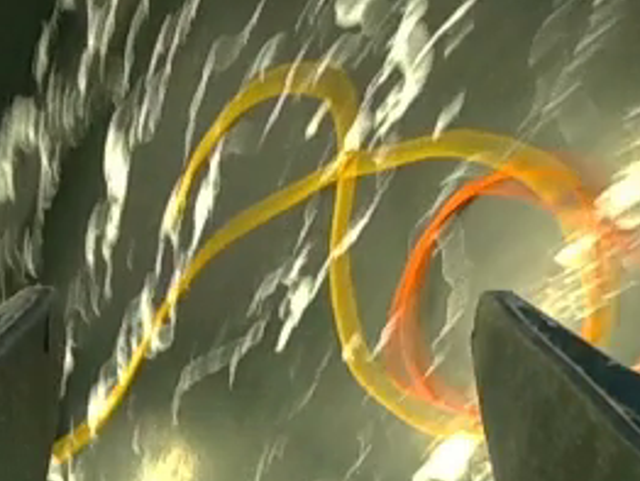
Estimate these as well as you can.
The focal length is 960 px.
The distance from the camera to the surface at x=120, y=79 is 45.7 cm.
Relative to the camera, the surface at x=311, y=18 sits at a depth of 38.6 cm.
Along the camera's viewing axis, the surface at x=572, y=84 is 31.8 cm out.
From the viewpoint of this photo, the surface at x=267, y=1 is 40.0 cm away.
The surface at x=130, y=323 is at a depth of 45.2 cm.
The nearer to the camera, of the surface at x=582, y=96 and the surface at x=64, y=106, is the surface at x=582, y=96.
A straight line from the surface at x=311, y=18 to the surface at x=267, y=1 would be 2.6 cm long.
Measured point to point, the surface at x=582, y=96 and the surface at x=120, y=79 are 23.2 cm apart.
